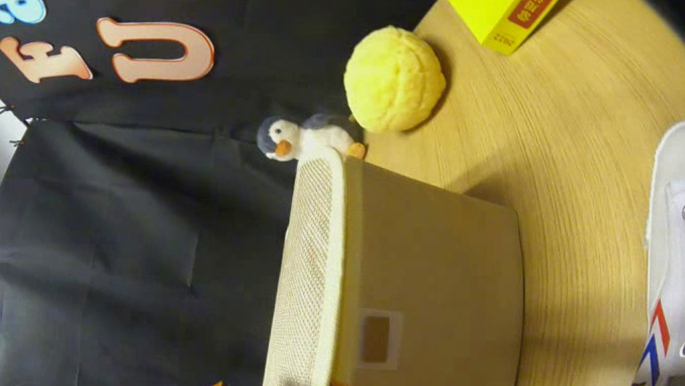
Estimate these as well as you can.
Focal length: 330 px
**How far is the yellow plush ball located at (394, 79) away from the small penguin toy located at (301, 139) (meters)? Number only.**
0.306

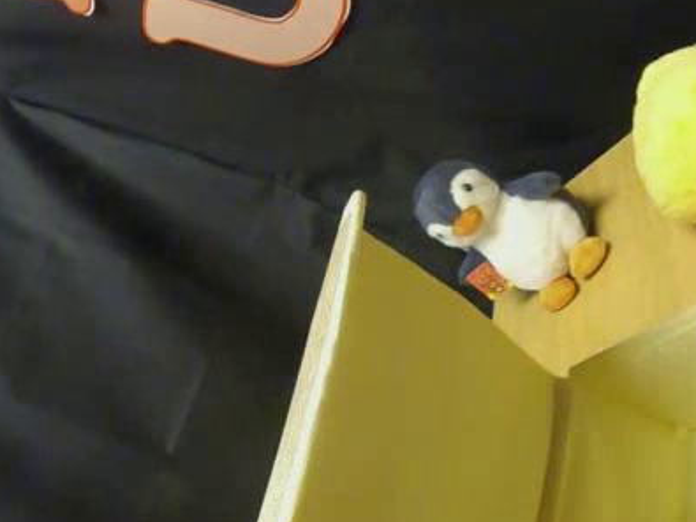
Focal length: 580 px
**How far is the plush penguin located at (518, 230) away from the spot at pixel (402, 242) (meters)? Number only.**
0.516

